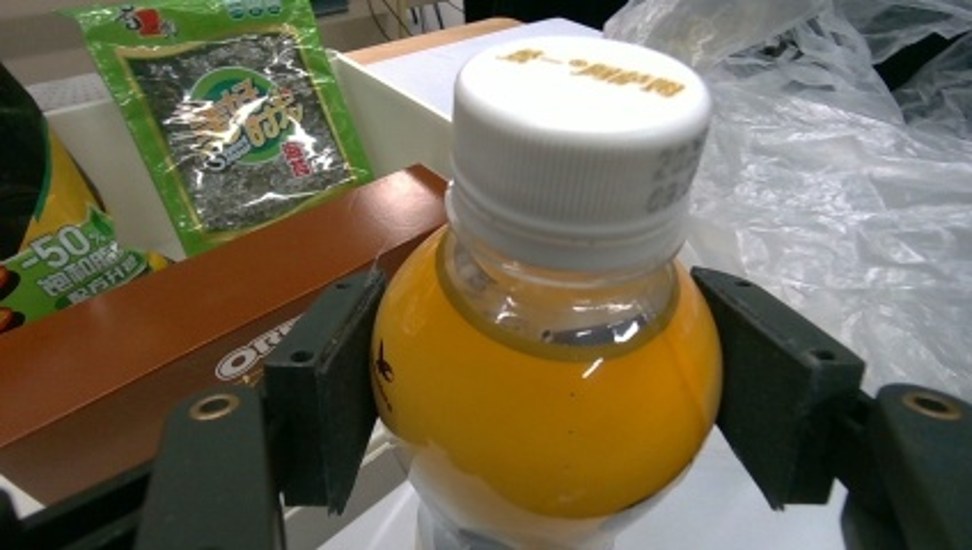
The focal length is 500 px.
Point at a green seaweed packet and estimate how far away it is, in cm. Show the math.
Location: (214, 67)
Opposite edges: (131, 132), (323, 50)
Apparent size = √((323 - 131)² + (132 - 50)²) = 209 px
Physical size ≈ 10.3 cm
Distance from the camera = focal length · physical size / apparent size = 500 · 10.3 / 209 = 24.6 cm
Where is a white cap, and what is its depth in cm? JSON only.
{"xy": [613, 147], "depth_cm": 4.9}
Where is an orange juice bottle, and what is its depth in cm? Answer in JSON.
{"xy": [549, 376], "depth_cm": 6.6}
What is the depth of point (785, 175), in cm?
12.5
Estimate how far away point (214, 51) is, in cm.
24.5
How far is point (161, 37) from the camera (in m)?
0.231
